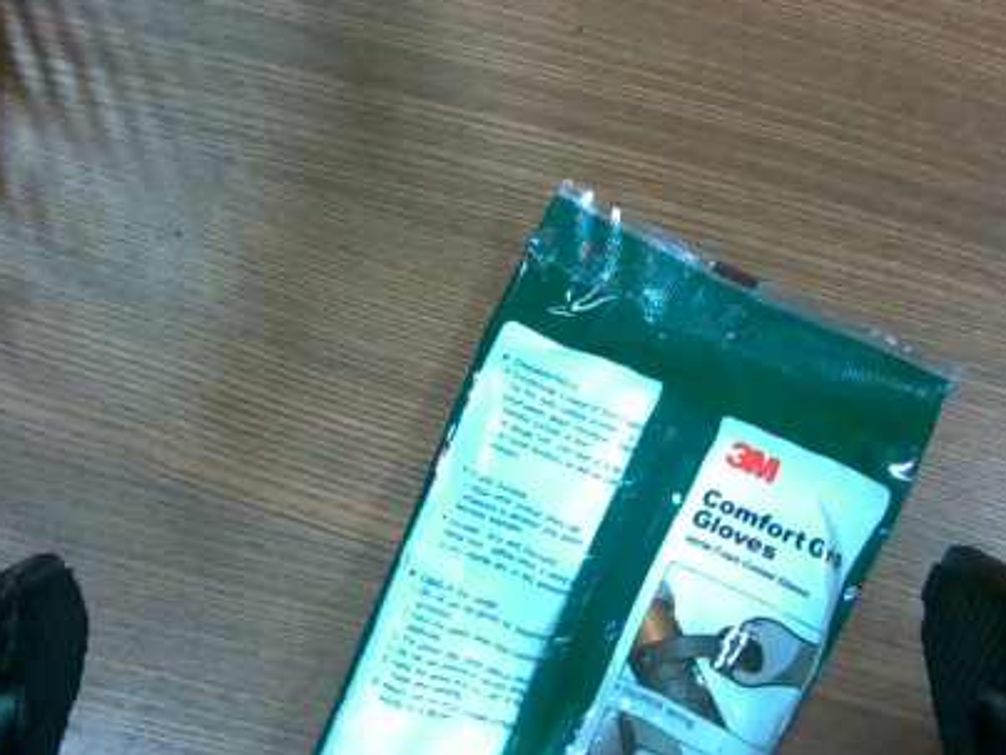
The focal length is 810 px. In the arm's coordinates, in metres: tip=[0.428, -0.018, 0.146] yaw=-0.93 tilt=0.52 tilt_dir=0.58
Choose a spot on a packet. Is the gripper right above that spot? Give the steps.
Packet: at (693, 424)
Where the gripper would land: (483, 458)
Error right in the picture ≈ 0.063 m
Error up in the picture ≈ 0.011 m
Picture right, in the arm's axes = (cos(yaw), sin(yaw)) = (cos(-0.93), sin(-0.93)) = (0.598, -0.802)
Picture up, in the arm's axes = (-sin(yaw), cos(yaw)) = (0.802, 0.598)
Move = error right * picture right + error up * picture up = 0.063 * (0.598, -0.802) + 0.011 * (0.802, 0.598) = (0.046, -0.044) m
Target = tip + move = (0.428, -0.018) + (0.046, -0.044) = (0.474, -0.062) m
Length of the move = sqrt(0.046^2 + (-0.044)^2) = 0.064 m
Lined up (within 0.02 m)? 0.064 >= 0.02, so no
